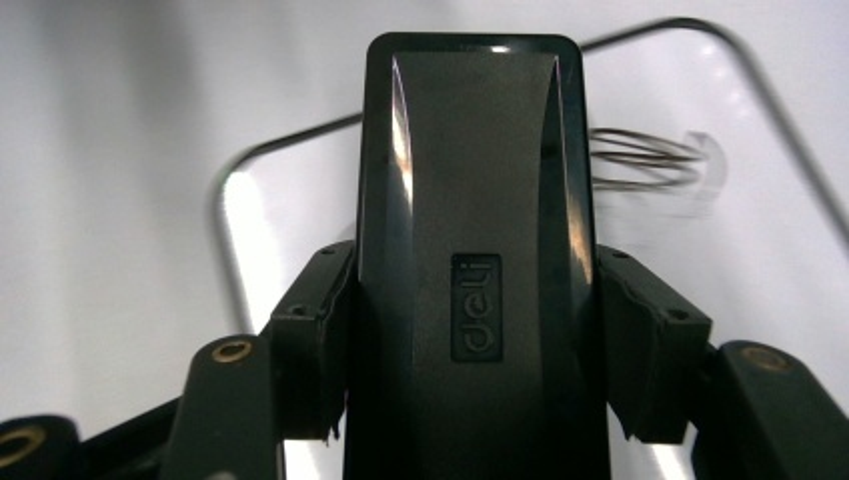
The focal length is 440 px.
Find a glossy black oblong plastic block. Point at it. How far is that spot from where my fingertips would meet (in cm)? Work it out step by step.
Where the fingertips would meet: pixel (458, 265), depth ≈ 11.2 cm
Glossy black oblong plastic block: pixel (475, 401), depth ≈ 7.2 cm
Ahead = object depth − fingertip depth = 7.2 − 11.2 = -4.0 cm
Right of the fingertips ≈ 0.0 cm
Down from the fingertips ≈ 2.0 cm
Distance = √(ahead² + right² + down²) = √((-4.0)² + 0.0² + 2.0²) = 4.5 cm
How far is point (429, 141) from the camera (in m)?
0.085
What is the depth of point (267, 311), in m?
0.114
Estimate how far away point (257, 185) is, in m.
0.123
